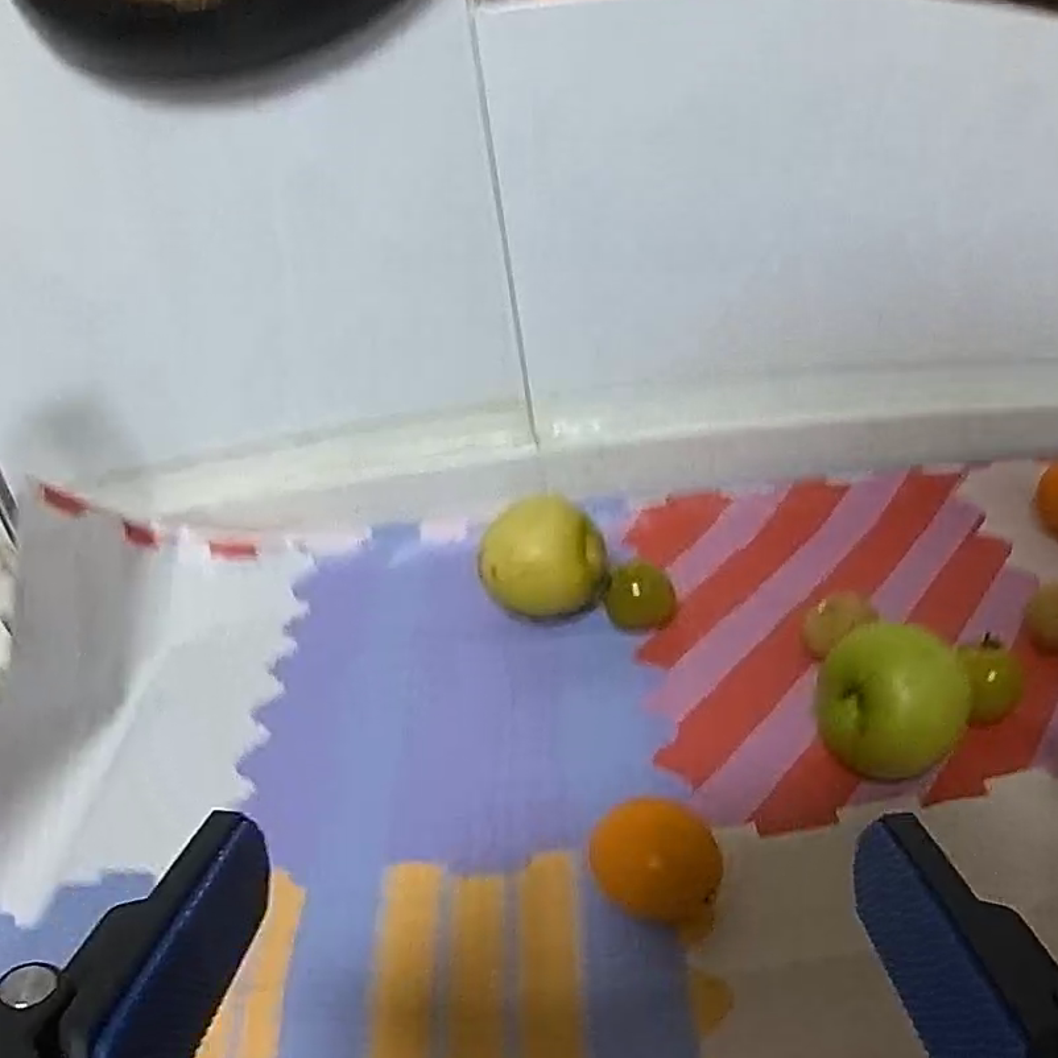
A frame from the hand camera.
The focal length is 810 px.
How much jaw opening does the small orange at 653,855 require? Tell me briefly.
Answer:
Looks like 3.7 centimeters.
